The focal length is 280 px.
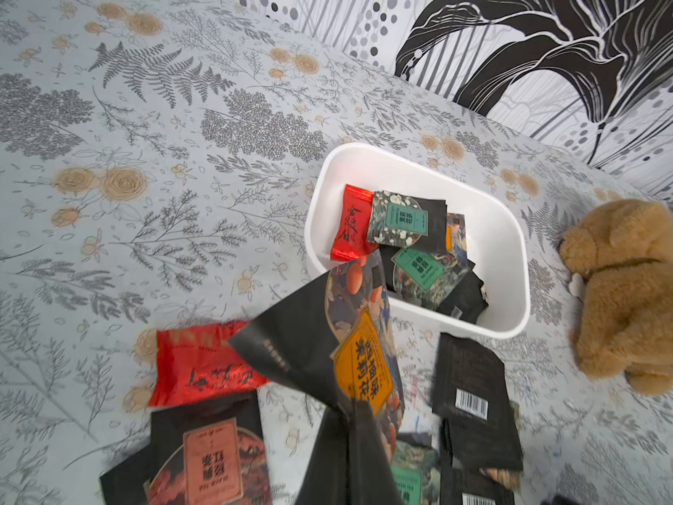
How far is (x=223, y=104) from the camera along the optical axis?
14.49 inches

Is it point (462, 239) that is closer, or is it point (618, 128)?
point (462, 239)

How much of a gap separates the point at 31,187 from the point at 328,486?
36.9 cm

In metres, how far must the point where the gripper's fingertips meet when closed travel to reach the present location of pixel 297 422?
0.189

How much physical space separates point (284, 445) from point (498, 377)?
23.6 cm

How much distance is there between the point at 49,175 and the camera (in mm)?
280

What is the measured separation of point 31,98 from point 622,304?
705mm

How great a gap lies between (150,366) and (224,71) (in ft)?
1.158

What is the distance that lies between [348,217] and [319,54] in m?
0.296

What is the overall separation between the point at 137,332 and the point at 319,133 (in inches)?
11.81

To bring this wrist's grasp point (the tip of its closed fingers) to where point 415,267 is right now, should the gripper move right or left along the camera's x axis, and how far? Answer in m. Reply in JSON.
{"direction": "right", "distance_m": 0.085}

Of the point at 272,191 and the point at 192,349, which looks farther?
the point at 272,191

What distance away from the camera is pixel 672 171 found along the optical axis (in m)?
0.546

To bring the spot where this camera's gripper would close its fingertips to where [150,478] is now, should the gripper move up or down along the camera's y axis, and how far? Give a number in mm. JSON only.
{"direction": "down", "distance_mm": 101}

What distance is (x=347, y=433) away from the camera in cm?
7.8

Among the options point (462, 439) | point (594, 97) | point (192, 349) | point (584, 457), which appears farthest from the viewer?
point (594, 97)

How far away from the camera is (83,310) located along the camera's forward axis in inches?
9.68

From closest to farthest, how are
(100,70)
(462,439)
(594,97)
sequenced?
(462,439), (100,70), (594,97)

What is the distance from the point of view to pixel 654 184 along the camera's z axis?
57.3 cm

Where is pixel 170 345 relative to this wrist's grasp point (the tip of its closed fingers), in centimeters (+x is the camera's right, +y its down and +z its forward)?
(-13.5, 1.9, 13.6)

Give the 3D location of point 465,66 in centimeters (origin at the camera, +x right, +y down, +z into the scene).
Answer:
(21.2, -28.6, 46.5)

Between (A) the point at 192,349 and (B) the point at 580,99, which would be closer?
(A) the point at 192,349

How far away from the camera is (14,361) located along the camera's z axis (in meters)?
0.222

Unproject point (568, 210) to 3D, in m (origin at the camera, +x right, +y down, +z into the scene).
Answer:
(0.398, -0.067, 0.480)

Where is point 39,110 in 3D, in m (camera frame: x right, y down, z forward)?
(-0.309, -0.138, 0.303)

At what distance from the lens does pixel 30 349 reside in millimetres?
227

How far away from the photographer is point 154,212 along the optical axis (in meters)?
0.293
